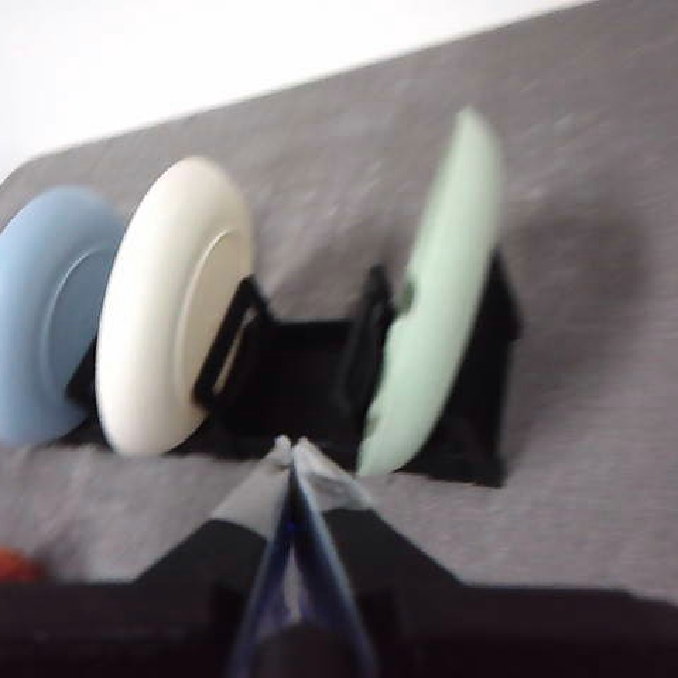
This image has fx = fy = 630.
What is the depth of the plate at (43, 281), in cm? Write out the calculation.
Real size ~ 18.2 cm
Edges: (12, 444), (62, 186)
Size in pixels = sqrt((62 - 12)**2 + (444 - 186)**2) = 263 px
Depth = focal length * real size / size in pixels = 630 * 18.2 / 263 = 43.6 cm
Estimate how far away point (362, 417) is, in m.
0.392
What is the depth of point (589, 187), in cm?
46.3
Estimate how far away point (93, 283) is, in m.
0.455
